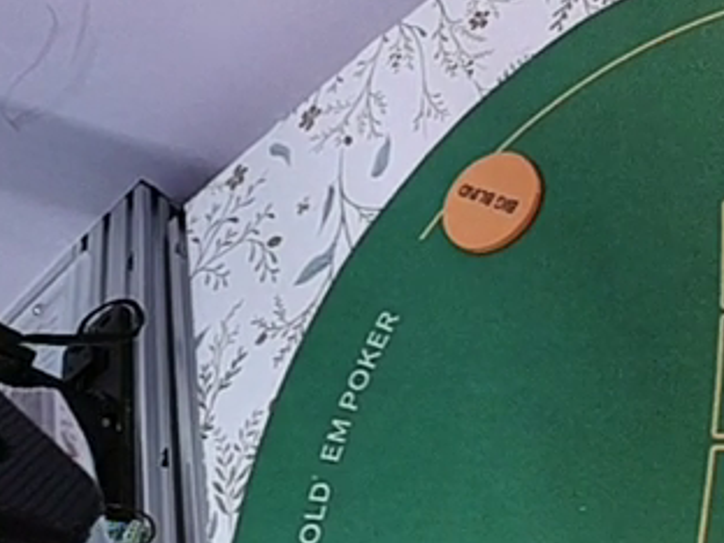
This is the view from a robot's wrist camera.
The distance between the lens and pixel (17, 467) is ten centimetres.
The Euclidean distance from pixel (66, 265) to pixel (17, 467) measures fifty-five centimetres.
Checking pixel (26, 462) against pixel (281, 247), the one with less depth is pixel (26, 462).
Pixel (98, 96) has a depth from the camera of fifty-three centimetres.
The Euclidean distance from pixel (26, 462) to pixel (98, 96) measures forty-eight centimetres.
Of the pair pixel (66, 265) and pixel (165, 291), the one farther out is pixel (66, 265).
